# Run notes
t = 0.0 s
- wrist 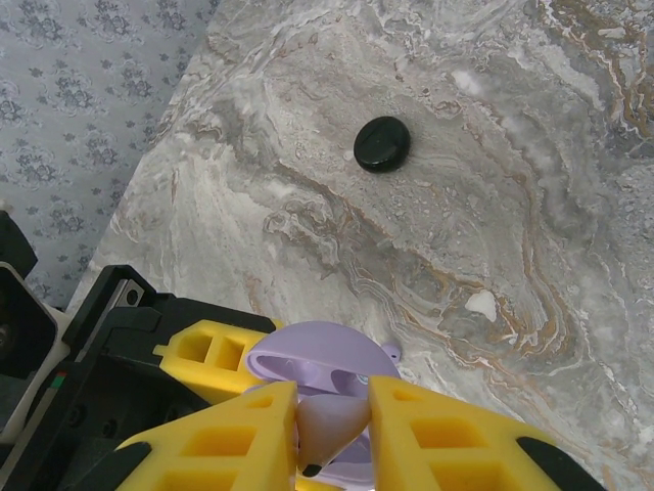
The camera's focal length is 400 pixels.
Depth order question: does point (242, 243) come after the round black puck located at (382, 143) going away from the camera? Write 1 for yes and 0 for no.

1

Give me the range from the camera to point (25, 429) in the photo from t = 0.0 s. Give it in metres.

Roughly 0.119 m.

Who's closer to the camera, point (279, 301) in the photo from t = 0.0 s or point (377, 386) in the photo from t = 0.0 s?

Point (377, 386) in the photo from t = 0.0 s.

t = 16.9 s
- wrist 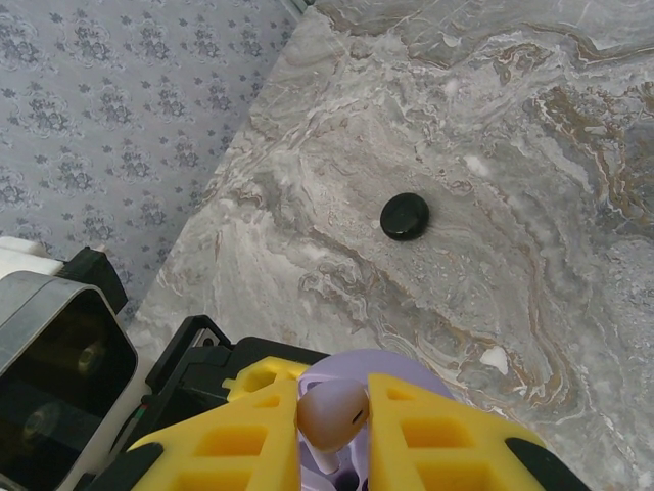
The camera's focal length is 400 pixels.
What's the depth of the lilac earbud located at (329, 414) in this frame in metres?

Roughly 0.082 m.

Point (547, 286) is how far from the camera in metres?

Roughly 0.302 m.

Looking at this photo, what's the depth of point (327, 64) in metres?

Roughly 0.592 m.

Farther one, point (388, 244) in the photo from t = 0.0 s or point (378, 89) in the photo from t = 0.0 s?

Point (378, 89) in the photo from t = 0.0 s.

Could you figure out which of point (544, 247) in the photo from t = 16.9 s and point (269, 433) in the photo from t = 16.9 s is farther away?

Point (544, 247) in the photo from t = 16.9 s.

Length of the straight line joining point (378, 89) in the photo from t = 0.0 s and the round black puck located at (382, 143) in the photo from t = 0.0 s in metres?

Roughly 0.076 m.

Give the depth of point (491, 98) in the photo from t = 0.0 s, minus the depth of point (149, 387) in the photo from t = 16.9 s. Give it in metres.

0.153 m.

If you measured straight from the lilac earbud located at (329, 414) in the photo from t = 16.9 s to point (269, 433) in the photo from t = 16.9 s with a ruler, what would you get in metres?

Roughly 0.018 m.

